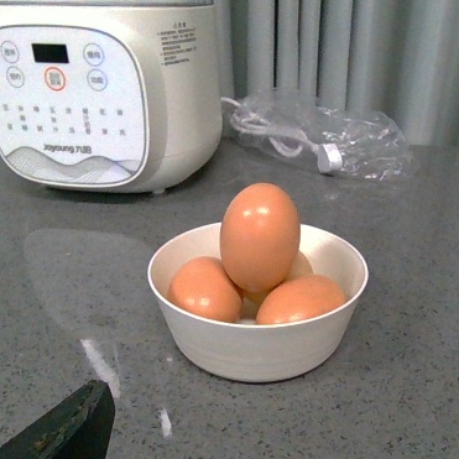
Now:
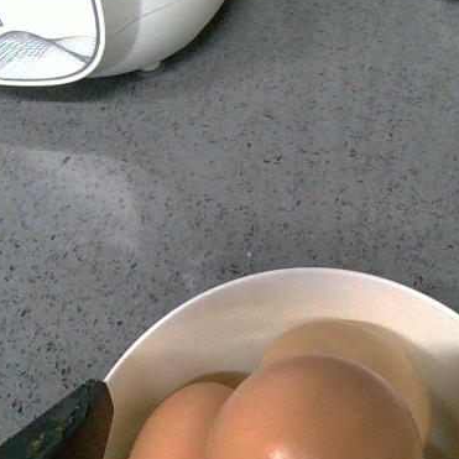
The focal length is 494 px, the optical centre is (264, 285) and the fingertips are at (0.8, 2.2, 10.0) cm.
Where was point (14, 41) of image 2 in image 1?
[94, 161]
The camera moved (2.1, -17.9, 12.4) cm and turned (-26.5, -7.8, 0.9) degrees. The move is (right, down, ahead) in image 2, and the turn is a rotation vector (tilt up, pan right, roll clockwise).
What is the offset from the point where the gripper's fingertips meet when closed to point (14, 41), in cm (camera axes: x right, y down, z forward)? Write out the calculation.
Match in image 1: (94, 161)
Lens distortion: small
With the camera's turn undone = (94, 161) rotated by (26.5, 7.8, -0.9) degrees = (129, -122)
Parallax in y = -122 - 41 = -163 px
Pixels from centre = -122 - 285 = -407 px
Depth = (focal length * move down - pixels from centre * move ahead) / parallax = (494 * (-17.9) - (-407) * 12.4) / (-163) = (-8842.6 - (-5046.8)) / (-163) = -3795.8 / (-163) = 23.3 cm
Right of the camera: about -12.0 cm
Down from the camera: about -11.7 cm
From the fingertips = (right, down, depth) - fingertips = (-12.0, -11.7, 23.3) - (0.8, 2.2, 10.0) = (-12.8, -13.9, 13.3) cm
Between the fingers? no
